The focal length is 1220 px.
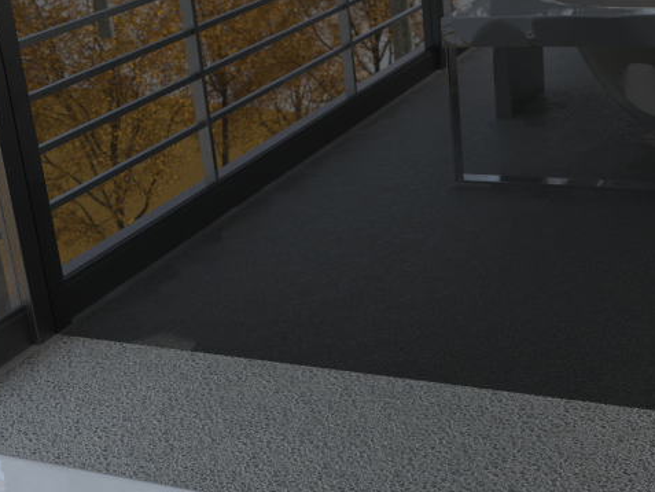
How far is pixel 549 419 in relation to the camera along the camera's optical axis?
7.51 feet

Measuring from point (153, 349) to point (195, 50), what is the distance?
2.36 feet

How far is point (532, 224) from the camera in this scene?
225 centimetres

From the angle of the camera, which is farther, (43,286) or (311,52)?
(43,286)

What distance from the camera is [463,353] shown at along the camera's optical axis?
7.94 feet

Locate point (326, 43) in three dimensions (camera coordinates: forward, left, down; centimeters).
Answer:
(230, 0, -38)

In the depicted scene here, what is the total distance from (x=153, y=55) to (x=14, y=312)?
0.72m

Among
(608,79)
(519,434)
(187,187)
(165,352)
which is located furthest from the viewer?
(165,352)

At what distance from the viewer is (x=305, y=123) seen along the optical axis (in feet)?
7.82

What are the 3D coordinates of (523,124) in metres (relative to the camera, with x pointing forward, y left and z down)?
(2.19, -0.35, -0.22)

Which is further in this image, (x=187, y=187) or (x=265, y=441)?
(x=187, y=187)

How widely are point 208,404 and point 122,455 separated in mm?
231

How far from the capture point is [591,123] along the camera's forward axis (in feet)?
6.99

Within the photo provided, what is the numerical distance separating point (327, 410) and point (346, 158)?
1.63ft

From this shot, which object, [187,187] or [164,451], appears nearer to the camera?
[164,451]

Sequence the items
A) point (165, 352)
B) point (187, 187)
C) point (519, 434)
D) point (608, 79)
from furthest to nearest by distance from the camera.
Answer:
point (165, 352) > point (187, 187) > point (519, 434) > point (608, 79)

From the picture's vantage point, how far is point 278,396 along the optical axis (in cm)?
248

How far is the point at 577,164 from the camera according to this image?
2171 mm

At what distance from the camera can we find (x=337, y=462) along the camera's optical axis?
7.28ft

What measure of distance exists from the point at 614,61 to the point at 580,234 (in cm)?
33

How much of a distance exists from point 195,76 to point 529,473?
1.02 m

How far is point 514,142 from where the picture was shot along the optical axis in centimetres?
221

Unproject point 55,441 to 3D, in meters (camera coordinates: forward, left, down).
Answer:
(2.40, 0.54, 0.39)
